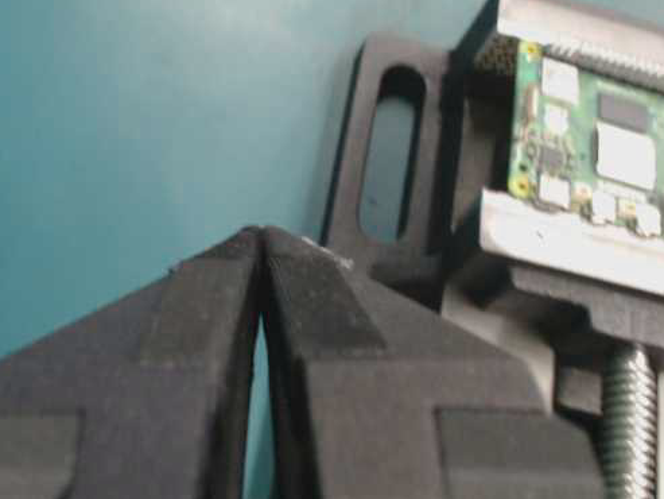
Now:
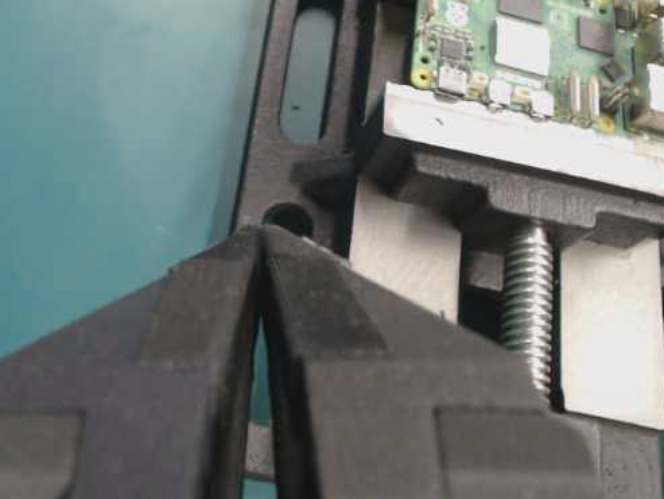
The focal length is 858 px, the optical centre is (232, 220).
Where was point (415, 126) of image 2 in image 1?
[513, 238]
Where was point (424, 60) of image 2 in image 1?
[523, 167]
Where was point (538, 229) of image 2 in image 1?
[640, 354]
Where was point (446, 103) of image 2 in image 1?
[545, 214]
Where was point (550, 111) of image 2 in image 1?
[656, 228]
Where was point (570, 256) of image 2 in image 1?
out of view
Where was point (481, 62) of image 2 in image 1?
[582, 172]
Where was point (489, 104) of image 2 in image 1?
[591, 218]
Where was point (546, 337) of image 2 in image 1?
[646, 474]
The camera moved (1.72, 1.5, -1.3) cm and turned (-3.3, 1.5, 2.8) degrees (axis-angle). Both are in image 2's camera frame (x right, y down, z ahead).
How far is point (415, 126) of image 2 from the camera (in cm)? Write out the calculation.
In image 1: (513, 238)
Lens distortion: small
With the camera's turn undone = (513, 238) rotated by (3.3, -1.5, -2.8) degrees = (488, 176)
Shift in x = 488 − 415 = 73 px
Pixels from centre = 488 − 232 = 256 px
Depth = (focal length × move right − pixels from centre × move ahead) / shift = (858 × 1.72 − 256 × (-1.3)) / 73 = (1475.76 − (-332.8)) / 73 = 1808.56 / 73 = 24.8 cm
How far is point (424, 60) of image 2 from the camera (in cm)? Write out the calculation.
In image 1: (523, 167)
Lens distortion: small
With the camera's turn undone = (523, 167) rotated by (3.3, -1.5, -2.8) degrees = (496, 104)
Shift in x = 496 − 424 = 72 px
Pixels from centre = 496 − 232 = 264 px
Depth = (focal length × move right − pixels from centre × move ahead) / shift = (858 × 1.72 − 264 × (-1.3)) / 72 = (1475.76 − (-343.2)) / 72 = 1818.96 / 72 = 25.3 cm
